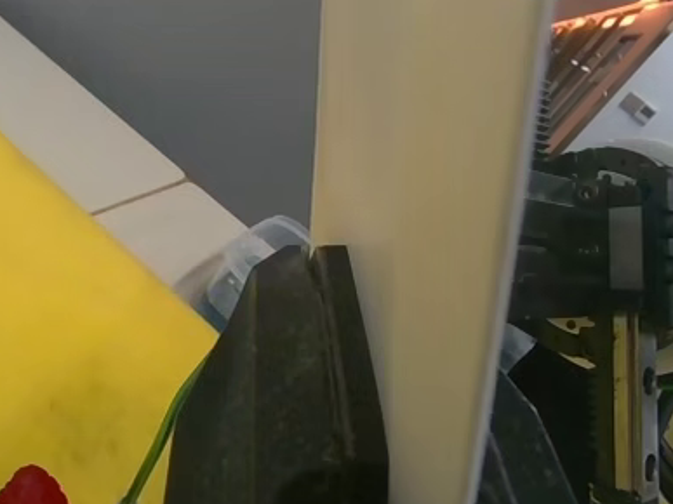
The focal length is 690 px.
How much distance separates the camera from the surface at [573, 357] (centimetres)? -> 17.7 centimetres
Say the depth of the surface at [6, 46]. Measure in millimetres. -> 655 millimetres
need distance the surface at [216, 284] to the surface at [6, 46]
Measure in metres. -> 0.381 metres
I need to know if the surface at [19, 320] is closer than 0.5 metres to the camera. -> yes
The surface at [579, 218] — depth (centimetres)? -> 15.9 centimetres
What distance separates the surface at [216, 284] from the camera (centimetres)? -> 48.6 centimetres
